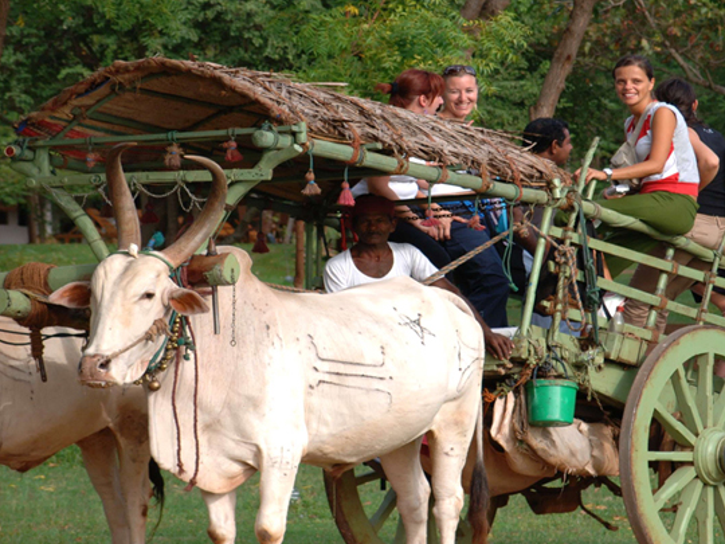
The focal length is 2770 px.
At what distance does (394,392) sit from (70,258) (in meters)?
55.1

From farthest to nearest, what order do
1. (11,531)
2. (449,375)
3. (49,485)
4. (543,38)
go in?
(543,38), (49,485), (11,531), (449,375)

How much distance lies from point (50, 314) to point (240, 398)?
105 centimetres

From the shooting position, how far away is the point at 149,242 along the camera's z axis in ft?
47.8

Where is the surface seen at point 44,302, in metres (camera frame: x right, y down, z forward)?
(-1.60, 0.16, 13.93)

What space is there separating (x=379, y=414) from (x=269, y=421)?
1.06m

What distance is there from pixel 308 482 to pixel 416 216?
1518 cm

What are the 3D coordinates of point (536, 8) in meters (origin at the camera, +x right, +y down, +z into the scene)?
(2.59, -3.91, 41.22)

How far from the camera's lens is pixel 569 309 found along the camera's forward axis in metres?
16.7

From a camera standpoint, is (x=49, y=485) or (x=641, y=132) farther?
(x=49, y=485)

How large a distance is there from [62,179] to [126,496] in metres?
2.67

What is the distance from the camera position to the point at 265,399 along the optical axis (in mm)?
14073

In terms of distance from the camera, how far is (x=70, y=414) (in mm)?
16391

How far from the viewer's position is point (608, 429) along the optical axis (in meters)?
17.6

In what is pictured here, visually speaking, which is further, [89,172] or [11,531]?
[11,531]

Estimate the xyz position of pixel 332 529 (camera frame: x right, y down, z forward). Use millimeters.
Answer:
(-285, 2432, 26119)

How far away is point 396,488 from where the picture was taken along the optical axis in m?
16.5

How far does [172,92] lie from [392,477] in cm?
324

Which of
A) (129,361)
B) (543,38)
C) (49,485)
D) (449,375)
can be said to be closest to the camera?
(129,361)

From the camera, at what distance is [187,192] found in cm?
1428

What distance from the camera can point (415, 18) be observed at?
1014 inches

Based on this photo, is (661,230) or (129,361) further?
(661,230)

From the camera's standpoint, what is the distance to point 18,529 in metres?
25.3
